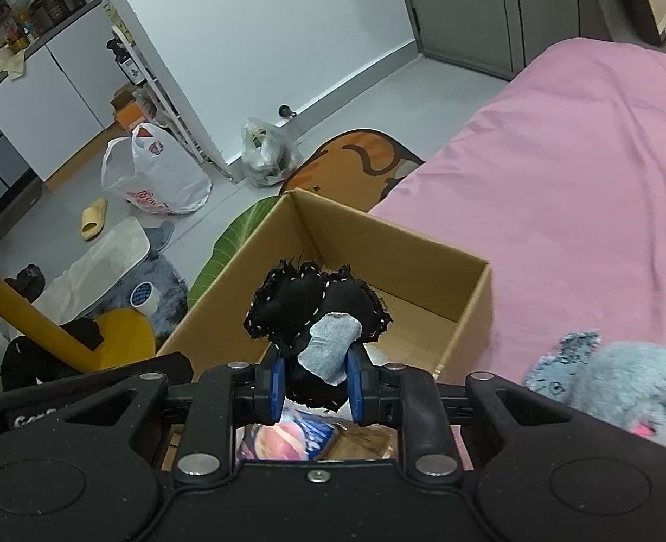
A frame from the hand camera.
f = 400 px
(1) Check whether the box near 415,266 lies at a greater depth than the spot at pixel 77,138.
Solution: Nope.
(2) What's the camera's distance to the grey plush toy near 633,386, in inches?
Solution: It's 6.3in away.
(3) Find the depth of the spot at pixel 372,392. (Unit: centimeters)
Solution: I'd say 9.7cm.
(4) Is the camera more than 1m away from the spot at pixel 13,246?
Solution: Yep.
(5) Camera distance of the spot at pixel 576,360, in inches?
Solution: Around 9.2in.
